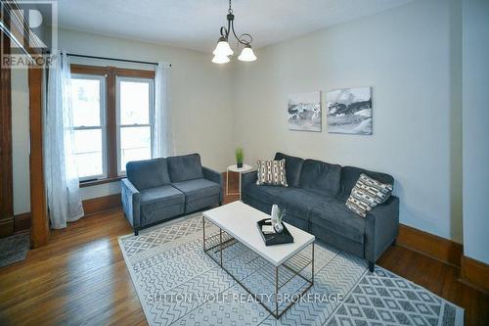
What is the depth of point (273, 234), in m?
2.123
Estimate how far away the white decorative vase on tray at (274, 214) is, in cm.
229.8
